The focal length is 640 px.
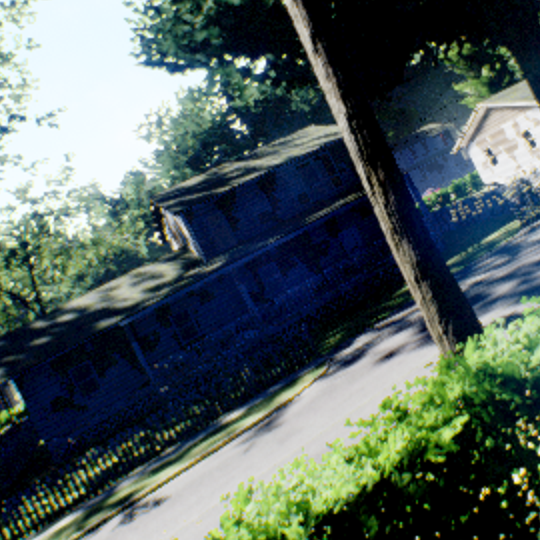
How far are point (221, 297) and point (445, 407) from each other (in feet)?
95.2

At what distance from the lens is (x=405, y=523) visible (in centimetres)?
555

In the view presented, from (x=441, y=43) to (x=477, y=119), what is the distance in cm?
1412

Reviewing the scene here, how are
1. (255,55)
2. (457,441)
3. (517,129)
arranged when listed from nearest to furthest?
(457,441) < (255,55) < (517,129)

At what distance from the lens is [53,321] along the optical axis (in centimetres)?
3617

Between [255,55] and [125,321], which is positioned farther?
[125,321]

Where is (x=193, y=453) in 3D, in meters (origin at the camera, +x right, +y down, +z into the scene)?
(-1.97, 5.00, 19.67)

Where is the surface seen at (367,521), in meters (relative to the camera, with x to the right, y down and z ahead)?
(0.80, 1.91, 5.25)

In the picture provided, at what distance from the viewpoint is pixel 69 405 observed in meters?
32.9

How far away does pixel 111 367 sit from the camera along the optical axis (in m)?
33.3

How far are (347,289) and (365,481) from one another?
84.5 ft

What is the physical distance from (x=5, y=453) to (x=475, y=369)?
111ft

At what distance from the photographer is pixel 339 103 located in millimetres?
9828

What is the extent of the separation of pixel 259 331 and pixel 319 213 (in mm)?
6410

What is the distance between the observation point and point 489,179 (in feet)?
157

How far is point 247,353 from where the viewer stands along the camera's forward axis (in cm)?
3008

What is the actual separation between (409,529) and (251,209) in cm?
3029

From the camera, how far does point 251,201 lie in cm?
3529

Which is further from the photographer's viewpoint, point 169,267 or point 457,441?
point 169,267

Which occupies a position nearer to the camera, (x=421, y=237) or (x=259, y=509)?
(x=259, y=509)

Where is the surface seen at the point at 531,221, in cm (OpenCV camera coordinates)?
(1155, -214, 2680)

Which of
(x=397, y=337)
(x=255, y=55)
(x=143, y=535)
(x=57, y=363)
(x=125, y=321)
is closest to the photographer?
(x=143, y=535)

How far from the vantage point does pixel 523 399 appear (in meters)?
5.82
